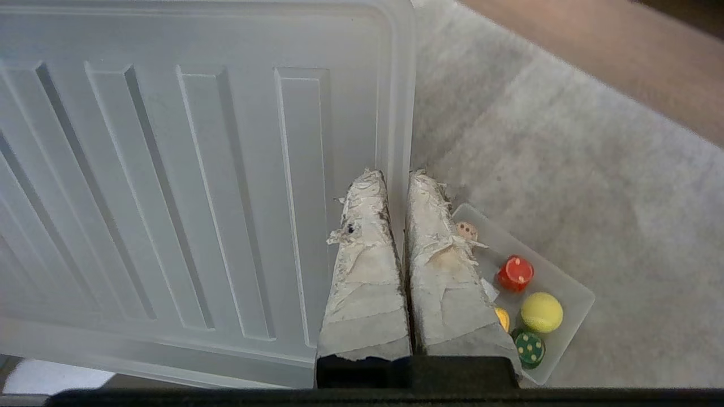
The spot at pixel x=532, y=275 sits 637 millimeters from the camera.
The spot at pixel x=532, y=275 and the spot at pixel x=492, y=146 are 303 millimeters apart.
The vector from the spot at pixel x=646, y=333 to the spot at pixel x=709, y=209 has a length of 312 millimeters.
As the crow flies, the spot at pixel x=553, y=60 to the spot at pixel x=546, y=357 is 693 millimeters.
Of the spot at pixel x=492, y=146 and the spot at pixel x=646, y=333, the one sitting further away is the spot at pixel x=492, y=146.
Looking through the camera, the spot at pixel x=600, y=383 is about 602 millimeters away.
